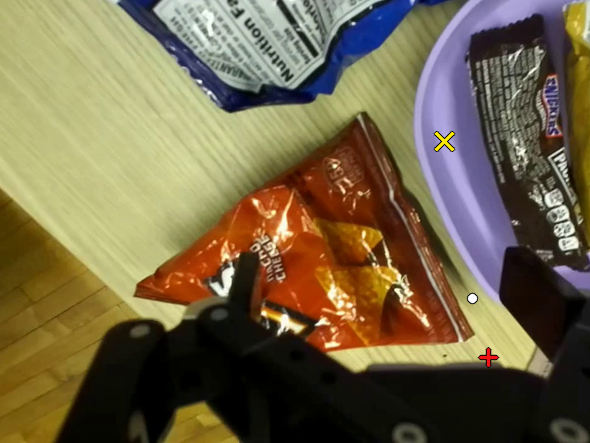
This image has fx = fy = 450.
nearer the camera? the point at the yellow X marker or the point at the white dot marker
point at the yellow X marker

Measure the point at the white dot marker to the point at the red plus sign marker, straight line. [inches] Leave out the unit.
1.9

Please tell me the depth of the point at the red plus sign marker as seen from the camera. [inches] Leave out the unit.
11.3

